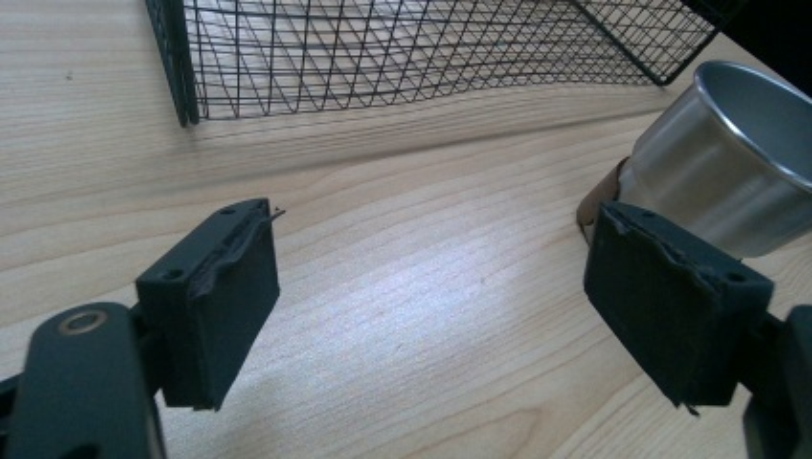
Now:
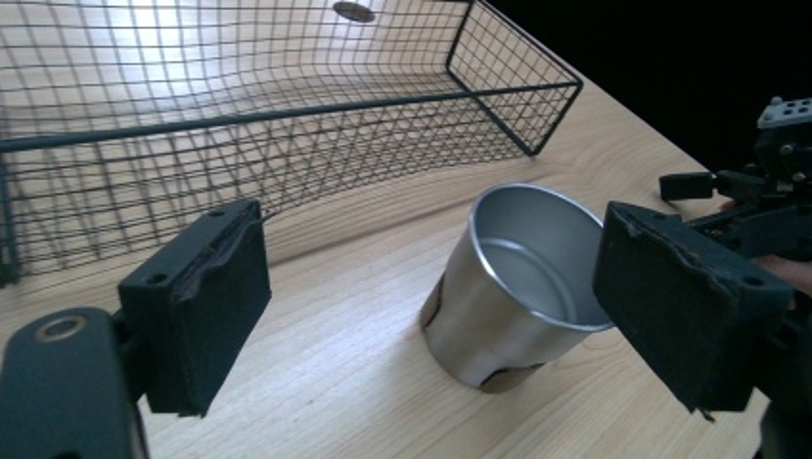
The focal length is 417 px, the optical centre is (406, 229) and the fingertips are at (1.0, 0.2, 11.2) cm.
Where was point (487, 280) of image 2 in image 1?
[726, 142]
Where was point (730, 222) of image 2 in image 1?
out of view
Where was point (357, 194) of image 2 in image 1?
[497, 95]
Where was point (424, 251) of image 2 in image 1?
[570, 158]
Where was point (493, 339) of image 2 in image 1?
[695, 219]
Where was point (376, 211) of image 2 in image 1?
[518, 114]
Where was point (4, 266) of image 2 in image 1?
[185, 102]
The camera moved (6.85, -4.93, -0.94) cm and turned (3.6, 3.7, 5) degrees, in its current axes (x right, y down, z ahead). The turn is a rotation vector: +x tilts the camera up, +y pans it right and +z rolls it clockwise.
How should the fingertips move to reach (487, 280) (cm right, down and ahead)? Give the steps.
Match in image 1: (726, 142)
Lens distortion: small
Corrected for the turn = (726, 142) rotated by (-3.6, -3.7, -5) degrees = (675, 147)
Shift in x = 675 - 487 = 188 px
Pixels from centre = 675 - 406 = 269 px
Depth = (focal length * move right - pixels from centre * move ahead) / shift = (417 * 6.85 - 269 * (-0.94)) / 188 = (2856.45 - (-252.86)) / 188 = 3109.31 / 188 = 16.5 cm
Right of the camera = (x - centre x) * depth / focal length = (487 - 406) * 16.5 / 417 = 3.2 cm
Down from the camera = (y - centre y) * depth / focal length = (280 - 229) * 16.5 / 417 = 2.0 cm
Offset = (right, down, depth) - fingertips = (3.2, 2.0, 16.5) - (1.0, 0.2, 11.2) = (2.2, 1.8, 5.3) cm
Would the fingertips close on that exact spot? no
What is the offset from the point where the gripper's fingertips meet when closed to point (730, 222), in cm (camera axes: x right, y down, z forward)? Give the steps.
Match in image 1: out of view, so can't triangulate
Depth ~ 27.6 cm
Right of the camera ~ 21.7 cm
Down from the camera ~ -0.5 cm
Offset = (right, down, depth) - fingertips = (21.7, -0.5, 27.6) - (1.0, 0.2, 11.2) = (20.7, -0.7, 16.4) cm
Would the fingertips close on that exact spot? no
